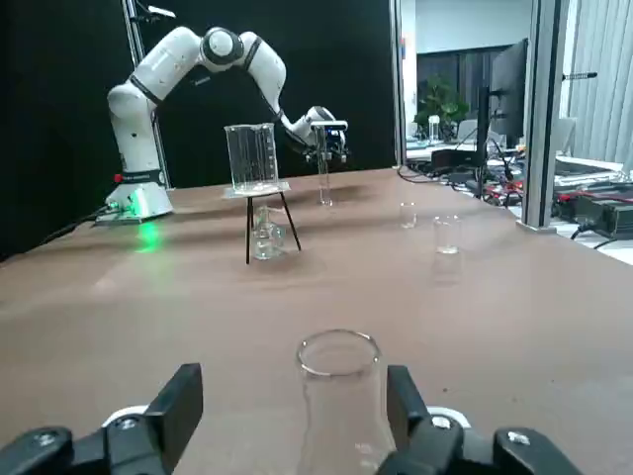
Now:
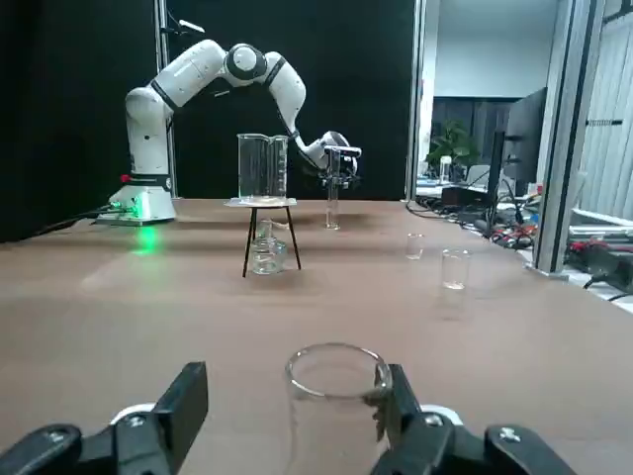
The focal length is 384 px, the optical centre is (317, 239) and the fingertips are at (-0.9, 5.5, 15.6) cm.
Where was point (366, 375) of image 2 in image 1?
[363, 354]
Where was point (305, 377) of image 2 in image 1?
[313, 361]
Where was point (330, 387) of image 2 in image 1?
[334, 367]
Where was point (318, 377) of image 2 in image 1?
[324, 360]
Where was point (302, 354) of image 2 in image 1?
[308, 343]
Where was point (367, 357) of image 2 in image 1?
[363, 340]
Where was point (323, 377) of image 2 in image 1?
[328, 359]
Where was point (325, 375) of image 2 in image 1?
[330, 357]
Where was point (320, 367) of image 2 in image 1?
[325, 351]
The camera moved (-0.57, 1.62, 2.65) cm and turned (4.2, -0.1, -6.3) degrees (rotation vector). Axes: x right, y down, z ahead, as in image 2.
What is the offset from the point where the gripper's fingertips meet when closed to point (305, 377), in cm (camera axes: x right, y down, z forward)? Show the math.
Match in image 1: (313, 361)
Lens distortion: small
Corrected for the turn = (313, 361) rotated by (-4.2, 0.1, 6.3) degrees = (298, 392)
Parallax in y = 392 - 377 = 15 px
Pixels from centre = 392 - 239 = 153 px
Depth = (focal length * move down - pixels from centre * move ahead) / parallax = (384 * 1.62 - 153 * 2.65) / 15 = (622.08 - 405.45) / 15 = 216.63 / 15 = 14.4 cm
Right of the camera = (x - centre x) * depth / focal length = (305 - 317) * 14.4 / 384 = -0.5 cm
Down from the camera = (y - centre y) * depth / focal length = (377 - 239) * 14.4 / 384 = 5.2 cm
From the fingertips = (right, down, depth) - fingertips = (-0.5, 5.2, 14.4) - (-0.9, 5.5, 15.6) = (0.4, -0.3, -1.2) cm
Between the fingers? yes
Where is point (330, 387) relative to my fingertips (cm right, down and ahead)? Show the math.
Match in image 1: (334, 367)
Lens distortion: small
Corrected for the turn = (334, 367) rotated by (-4.2, 0.1, 6.3) degrees = (319, 400)
Parallax in y = 400 - 387 = 13 px
Pixels from centre = 400 - 239 = 161 px
Depth = (focal length * move down - pixels from centre * move ahead) / parallax = (384 * 1.62 - 161 * 2.65) / 13 = (622.08 - 426.65) / 13 = 195.43 / 13 = 15.0 cm
Right of the camera = (x - centre x) * depth / focal length = (330 - 317) * 15.0 / 384 = 0.5 cm
Down from the camera = (y - centre y) * depth / focal length = (387 - 239) * 15.0 / 384 = 5.8 cm
From the fingertips = (right, down, depth) - fingertips = (0.5, 5.8, 15.0) - (-0.9, 5.5, 15.6) = (1.4, 0.3, -0.6) cm
Between the fingers? yes
